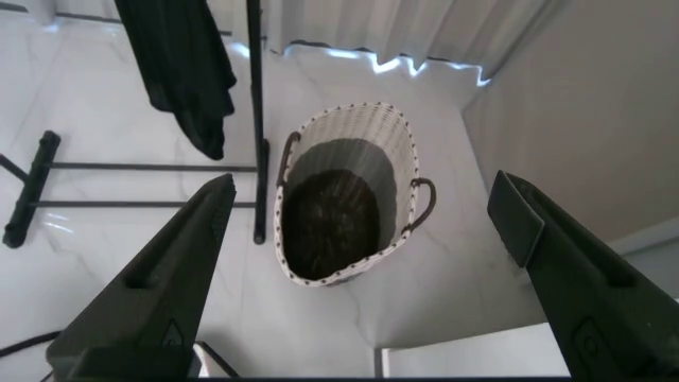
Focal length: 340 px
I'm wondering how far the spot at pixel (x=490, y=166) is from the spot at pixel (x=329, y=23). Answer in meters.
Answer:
0.882 m
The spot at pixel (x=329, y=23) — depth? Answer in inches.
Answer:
56.0 in
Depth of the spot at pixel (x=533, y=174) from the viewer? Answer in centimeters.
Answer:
119.4 cm
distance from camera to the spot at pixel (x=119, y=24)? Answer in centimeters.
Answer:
142.3 cm
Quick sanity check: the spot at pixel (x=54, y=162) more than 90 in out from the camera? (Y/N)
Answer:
N
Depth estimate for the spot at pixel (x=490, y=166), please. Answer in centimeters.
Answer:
139.9 cm
